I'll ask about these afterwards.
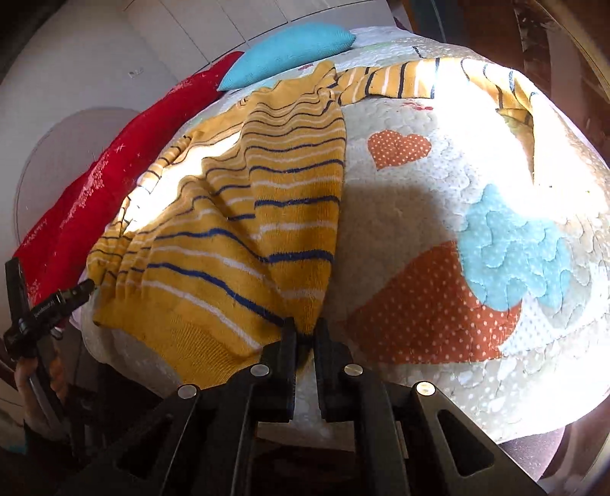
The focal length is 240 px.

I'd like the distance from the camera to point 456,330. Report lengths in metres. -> 0.096 m.
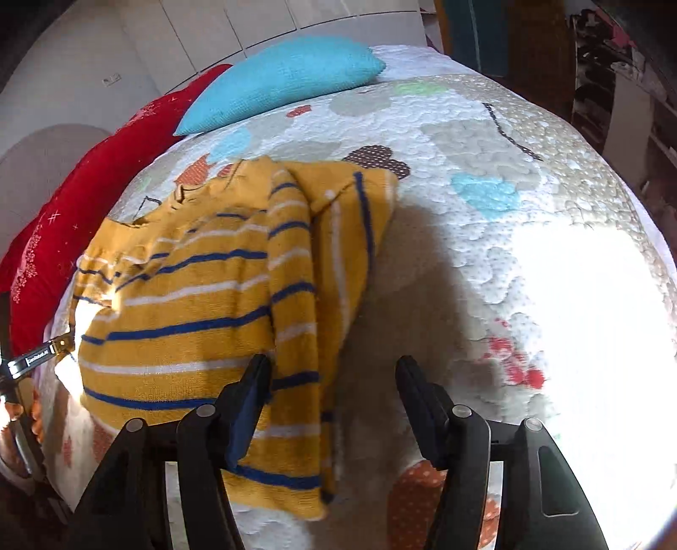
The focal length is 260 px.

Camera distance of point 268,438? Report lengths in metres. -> 0.092 m.
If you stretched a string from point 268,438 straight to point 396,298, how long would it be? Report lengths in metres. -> 0.098 m.
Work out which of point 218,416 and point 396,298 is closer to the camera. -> Point 218,416.
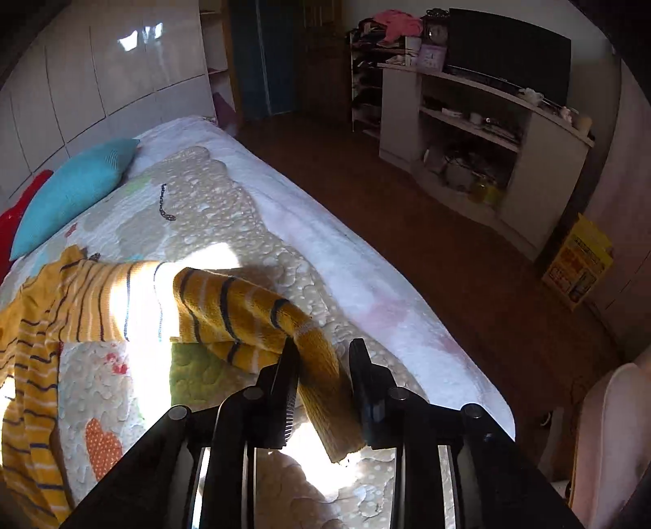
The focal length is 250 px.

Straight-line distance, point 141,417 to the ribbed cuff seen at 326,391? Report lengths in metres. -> 0.155 m.
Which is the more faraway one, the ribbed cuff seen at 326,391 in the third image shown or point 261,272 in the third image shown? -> Point 261,272 in the third image shown.
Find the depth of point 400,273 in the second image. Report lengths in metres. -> 0.150 m.
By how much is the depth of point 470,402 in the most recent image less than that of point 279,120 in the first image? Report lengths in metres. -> 0.130 m.
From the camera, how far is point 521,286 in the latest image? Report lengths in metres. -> 0.799 m.
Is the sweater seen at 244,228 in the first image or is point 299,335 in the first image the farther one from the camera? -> The sweater seen at 244,228 in the first image.
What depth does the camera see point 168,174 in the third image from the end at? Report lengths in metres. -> 0.412 m.
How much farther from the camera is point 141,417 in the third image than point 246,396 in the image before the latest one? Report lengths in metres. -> 0.051 m.
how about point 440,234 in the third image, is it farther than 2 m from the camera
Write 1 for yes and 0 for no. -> 0
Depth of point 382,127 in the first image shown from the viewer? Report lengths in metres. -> 0.191 m.
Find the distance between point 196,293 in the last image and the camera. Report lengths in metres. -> 0.153 m.
